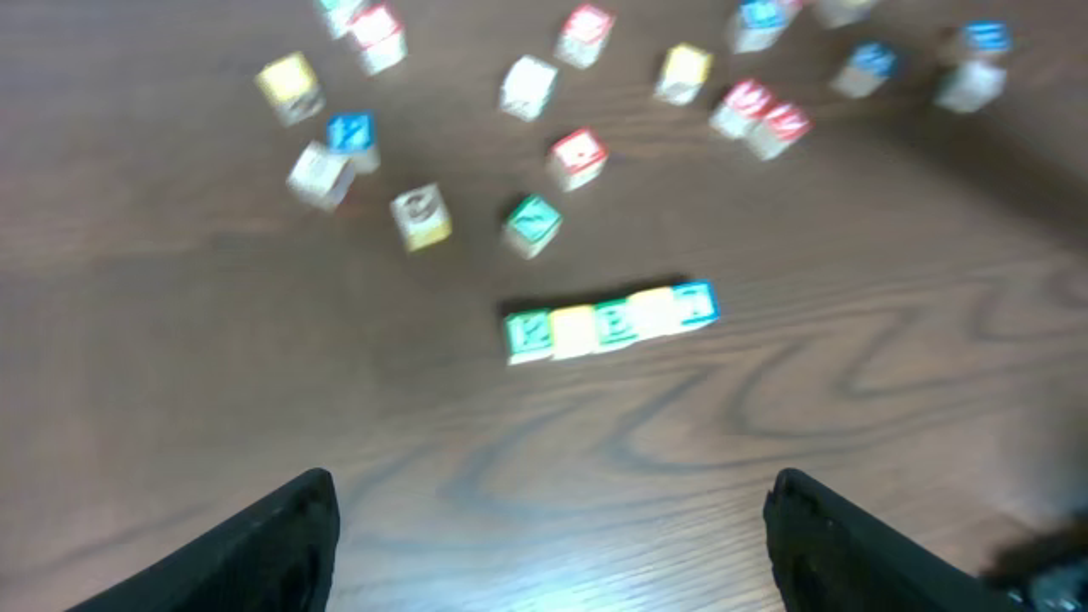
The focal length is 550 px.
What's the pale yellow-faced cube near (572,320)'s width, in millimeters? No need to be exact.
31 millimeters
